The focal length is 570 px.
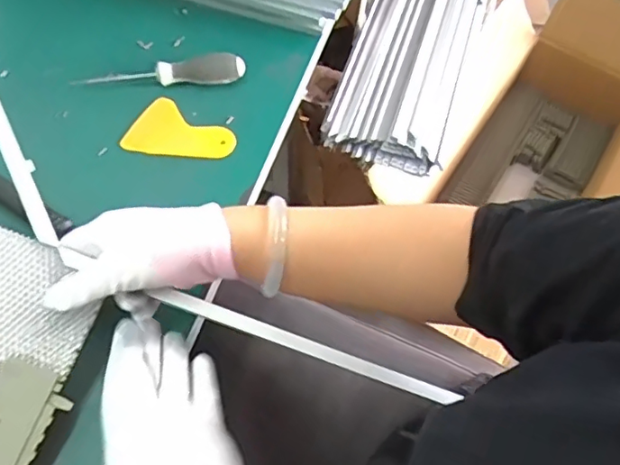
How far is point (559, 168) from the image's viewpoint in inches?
47.13

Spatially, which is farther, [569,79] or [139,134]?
[569,79]

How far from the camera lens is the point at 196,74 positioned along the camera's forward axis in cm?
59.0

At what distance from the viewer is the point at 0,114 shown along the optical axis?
1.484 ft

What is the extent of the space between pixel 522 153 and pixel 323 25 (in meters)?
0.76

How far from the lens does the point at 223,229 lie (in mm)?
405

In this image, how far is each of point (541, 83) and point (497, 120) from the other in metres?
0.19

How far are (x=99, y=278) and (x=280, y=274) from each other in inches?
5.05

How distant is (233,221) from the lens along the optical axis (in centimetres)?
41.3

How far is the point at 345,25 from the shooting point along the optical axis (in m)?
1.40

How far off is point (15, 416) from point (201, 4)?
1.554 ft

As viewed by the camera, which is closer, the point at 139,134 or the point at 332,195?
the point at 139,134

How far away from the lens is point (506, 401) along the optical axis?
32.4cm

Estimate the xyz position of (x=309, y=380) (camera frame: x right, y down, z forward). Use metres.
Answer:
(0.000, 0.140, 0.541)

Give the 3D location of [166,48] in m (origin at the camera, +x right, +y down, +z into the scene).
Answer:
(-0.157, -0.202, 0.630)

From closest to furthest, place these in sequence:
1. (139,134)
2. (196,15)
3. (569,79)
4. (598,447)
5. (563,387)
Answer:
1. (598,447)
2. (563,387)
3. (139,134)
4. (196,15)
5. (569,79)

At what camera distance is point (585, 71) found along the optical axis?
1213mm

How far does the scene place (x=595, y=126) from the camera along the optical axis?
132.2 centimetres

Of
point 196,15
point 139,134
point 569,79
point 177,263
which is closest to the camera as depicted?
point 177,263

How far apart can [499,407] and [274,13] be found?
18.86 inches

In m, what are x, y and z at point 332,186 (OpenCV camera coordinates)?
(0.045, -0.090, 1.137)

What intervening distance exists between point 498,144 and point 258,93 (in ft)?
2.58

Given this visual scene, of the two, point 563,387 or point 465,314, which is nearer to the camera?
point 563,387
